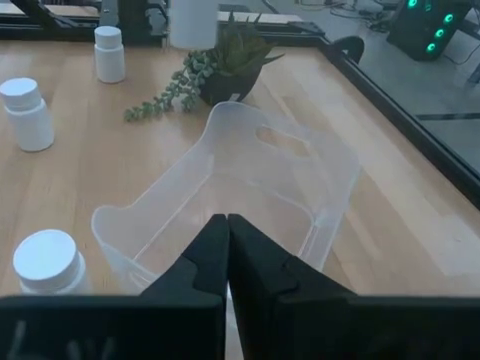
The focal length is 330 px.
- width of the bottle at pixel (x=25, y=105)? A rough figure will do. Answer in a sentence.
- I'd put it at 0.04 meters.
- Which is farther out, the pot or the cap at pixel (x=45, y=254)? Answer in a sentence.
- I'd go with the pot.
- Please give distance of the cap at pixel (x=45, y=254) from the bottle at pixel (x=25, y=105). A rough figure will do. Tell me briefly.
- roughly 0.19 meters
